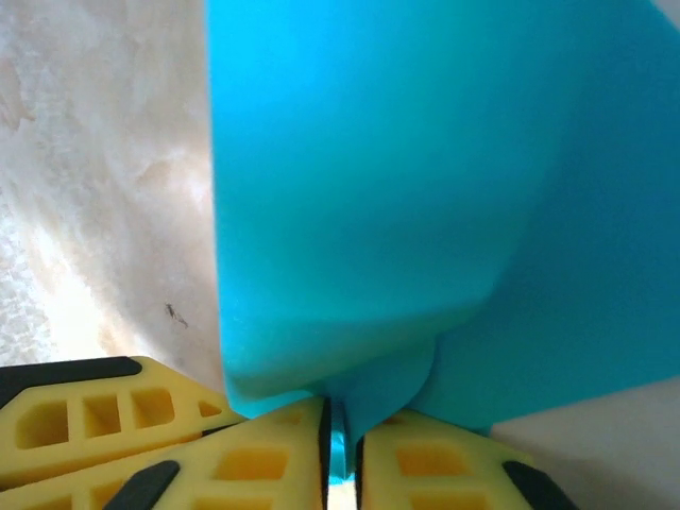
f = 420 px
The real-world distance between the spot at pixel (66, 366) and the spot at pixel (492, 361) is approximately 103 mm.
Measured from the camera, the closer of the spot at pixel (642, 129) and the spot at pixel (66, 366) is the spot at pixel (642, 129).
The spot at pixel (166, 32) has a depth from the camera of 98 mm.
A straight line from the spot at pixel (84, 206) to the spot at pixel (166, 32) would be 94 mm long.
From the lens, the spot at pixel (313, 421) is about 77 mm away.
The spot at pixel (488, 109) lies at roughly 55 mm from the camera.
